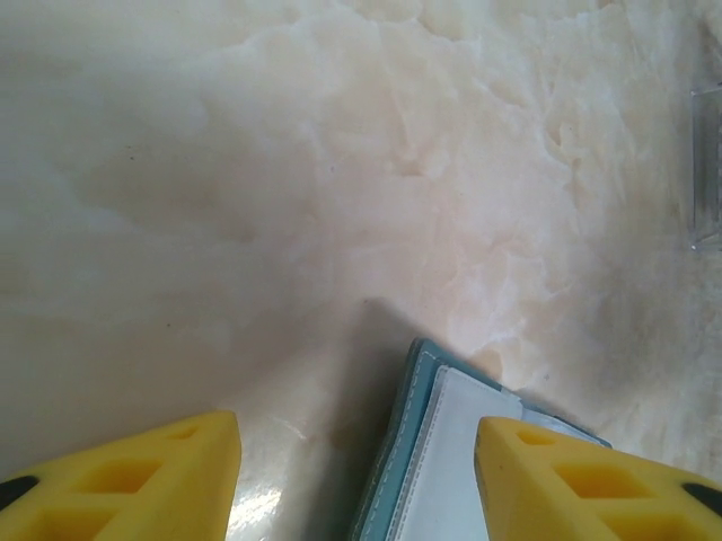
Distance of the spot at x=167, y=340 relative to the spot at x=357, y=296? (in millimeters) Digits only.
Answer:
49
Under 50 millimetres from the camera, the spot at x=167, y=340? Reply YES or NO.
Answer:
NO.
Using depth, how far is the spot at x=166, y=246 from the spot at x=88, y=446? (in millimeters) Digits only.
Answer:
40
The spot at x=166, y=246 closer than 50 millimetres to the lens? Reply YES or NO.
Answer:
NO.
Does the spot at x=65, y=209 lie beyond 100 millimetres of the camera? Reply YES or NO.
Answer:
NO.
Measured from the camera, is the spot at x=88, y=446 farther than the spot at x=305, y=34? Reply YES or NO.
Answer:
NO.
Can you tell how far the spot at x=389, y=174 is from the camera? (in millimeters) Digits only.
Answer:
124
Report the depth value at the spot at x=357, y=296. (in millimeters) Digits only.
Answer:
118
